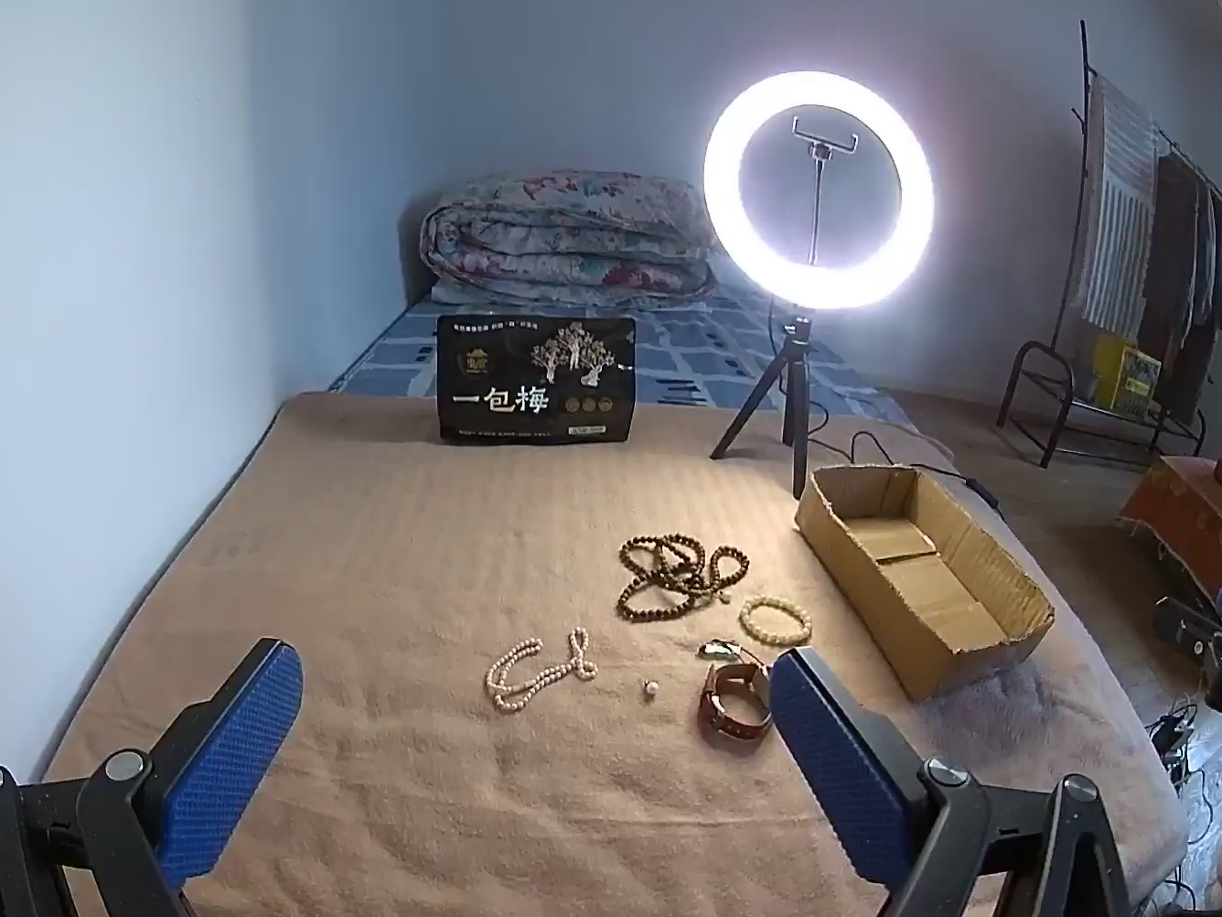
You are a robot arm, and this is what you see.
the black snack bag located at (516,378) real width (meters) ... 0.149
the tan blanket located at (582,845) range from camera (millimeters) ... 281
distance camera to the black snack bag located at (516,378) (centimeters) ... 65.0
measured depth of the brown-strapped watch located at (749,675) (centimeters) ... 37.7
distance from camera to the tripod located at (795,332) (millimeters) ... 569
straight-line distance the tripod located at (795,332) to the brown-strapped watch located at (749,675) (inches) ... 15.4
